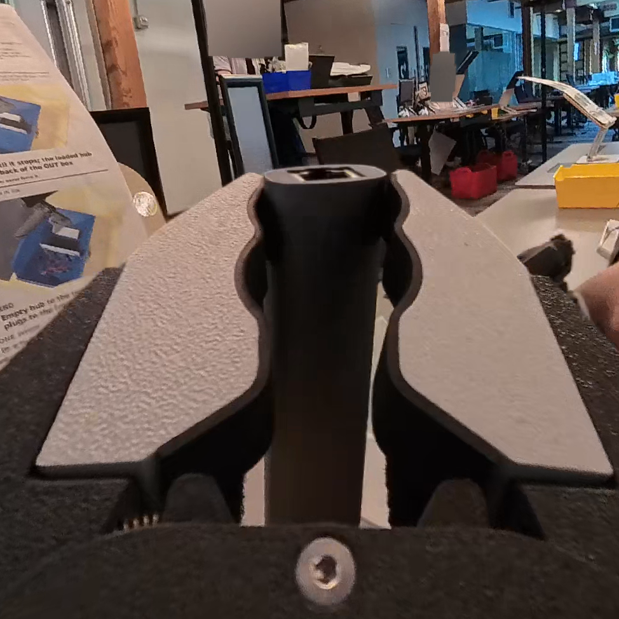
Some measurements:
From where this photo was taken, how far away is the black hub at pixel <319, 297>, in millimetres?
Depth: 122 millimetres.

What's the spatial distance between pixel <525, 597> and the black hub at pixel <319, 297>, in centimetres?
Somewhere around 7.7 centimetres.

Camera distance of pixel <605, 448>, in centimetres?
That's 6.8 centimetres.

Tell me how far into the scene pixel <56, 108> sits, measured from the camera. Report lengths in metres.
The camera is 0.468 metres from pixel <56, 108>.

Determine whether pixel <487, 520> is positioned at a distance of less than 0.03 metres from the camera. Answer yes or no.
no

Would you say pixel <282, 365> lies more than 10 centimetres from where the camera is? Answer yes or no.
yes

